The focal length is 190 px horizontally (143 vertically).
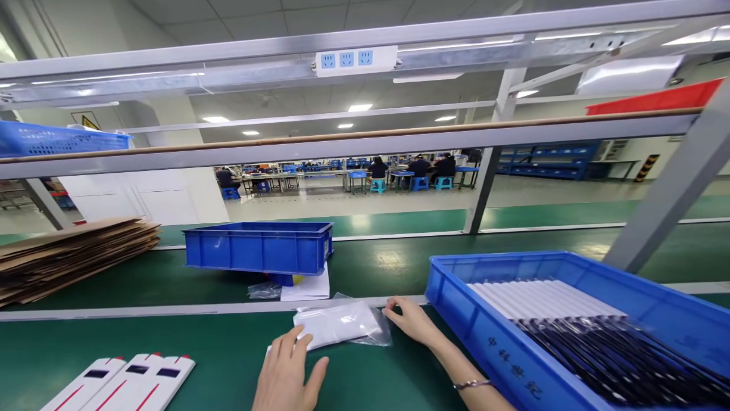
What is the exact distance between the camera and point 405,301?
1.555 feet

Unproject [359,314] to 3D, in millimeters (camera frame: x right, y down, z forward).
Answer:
(-15, 361, 477)

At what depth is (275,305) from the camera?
0.48 meters

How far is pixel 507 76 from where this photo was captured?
0.82 meters

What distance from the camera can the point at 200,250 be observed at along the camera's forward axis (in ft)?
1.60

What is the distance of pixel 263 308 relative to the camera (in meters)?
0.47

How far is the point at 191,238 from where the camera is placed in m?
0.48

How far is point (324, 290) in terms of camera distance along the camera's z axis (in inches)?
22.00

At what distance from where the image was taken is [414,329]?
1.323 ft

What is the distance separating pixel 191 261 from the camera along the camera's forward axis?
491mm
